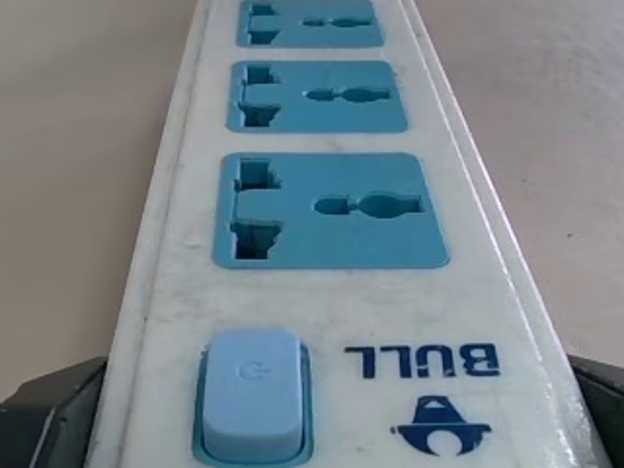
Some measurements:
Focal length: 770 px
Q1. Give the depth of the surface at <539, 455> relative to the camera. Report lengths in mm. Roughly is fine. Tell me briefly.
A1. Roughly 76 mm.

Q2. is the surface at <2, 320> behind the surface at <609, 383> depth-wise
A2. yes

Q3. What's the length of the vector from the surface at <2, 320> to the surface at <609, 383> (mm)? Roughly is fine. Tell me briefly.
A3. About 101 mm.

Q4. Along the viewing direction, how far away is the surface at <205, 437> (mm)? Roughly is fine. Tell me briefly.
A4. Roughly 77 mm.

